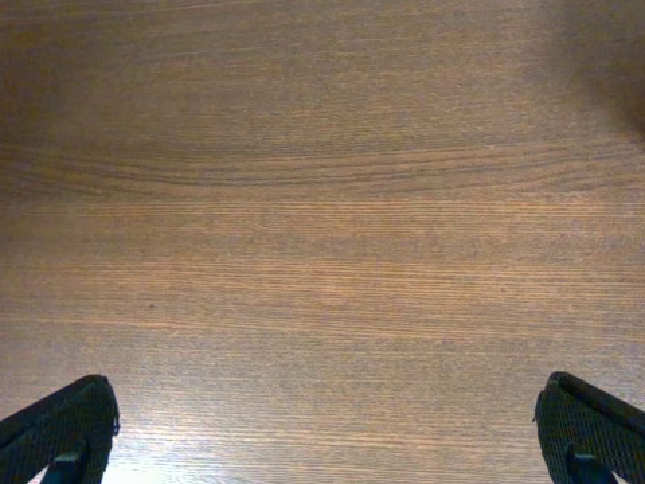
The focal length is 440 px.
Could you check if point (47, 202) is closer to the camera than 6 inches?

No

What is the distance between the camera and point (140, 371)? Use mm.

Roughly 317 millimetres

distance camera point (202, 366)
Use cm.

Roughly 31.0 centimetres

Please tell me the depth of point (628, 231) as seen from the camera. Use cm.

Roughly 27.9 centimetres

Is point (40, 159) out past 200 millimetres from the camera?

Yes

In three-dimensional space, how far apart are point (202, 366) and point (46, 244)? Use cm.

Roughly 16.6 centimetres

